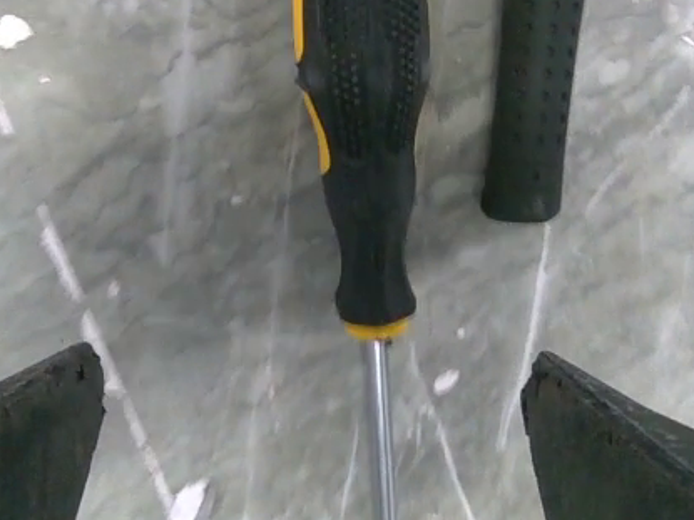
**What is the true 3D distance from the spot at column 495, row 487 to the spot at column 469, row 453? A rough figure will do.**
about 2cm

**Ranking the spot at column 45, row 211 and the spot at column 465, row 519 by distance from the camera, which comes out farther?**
the spot at column 465, row 519

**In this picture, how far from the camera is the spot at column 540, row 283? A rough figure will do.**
about 21cm

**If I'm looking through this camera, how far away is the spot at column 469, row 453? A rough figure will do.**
about 22cm

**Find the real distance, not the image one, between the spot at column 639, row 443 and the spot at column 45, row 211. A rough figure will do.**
about 13cm

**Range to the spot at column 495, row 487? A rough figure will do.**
about 23cm

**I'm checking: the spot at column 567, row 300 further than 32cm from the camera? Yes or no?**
no

